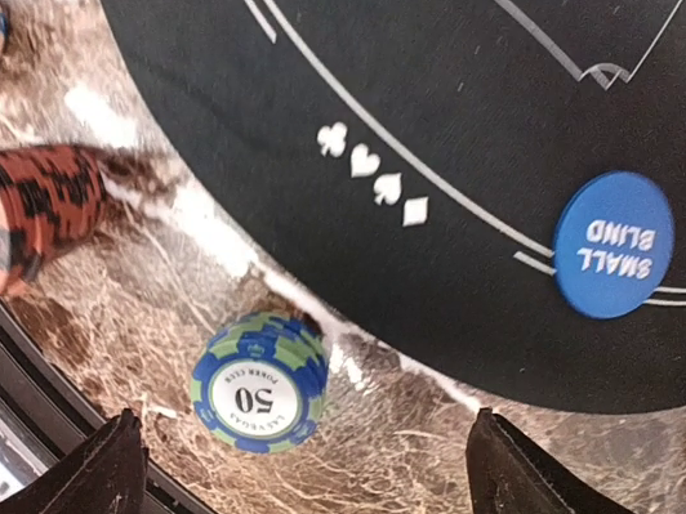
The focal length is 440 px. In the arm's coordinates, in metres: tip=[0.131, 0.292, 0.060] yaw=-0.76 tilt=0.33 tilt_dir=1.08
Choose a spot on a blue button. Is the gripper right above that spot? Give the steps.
Blue button: at (614, 237)
Going straight down, the gripper lands at: (315, 391)
Gap right in the image ≈ 0.095 m
Gap up in the image ≈ 0.042 m
Image right, in the arm's axes = (cos(yaw), sin(yaw)) = (cos(-0.76), sin(-0.76)) = (0.725, -0.689)
Image up, in the arm's axes = (-sin(yaw), cos(yaw)) = (0.689, 0.725)
Move = gap right × image right + gap up × image up = 0.095 × (0.725, -0.689) + 0.042 × (0.689, 0.725) = (0.098, -0.035) m
Target = tip + move = (0.131, 0.292) + (0.098, -0.035) = (0.229, 0.257) m
Length of the move = √(0.098² + (-0.035)²) = 0.104 m
Lined up (within 0.02 m)? 0.104 ≥ 0.02, so no
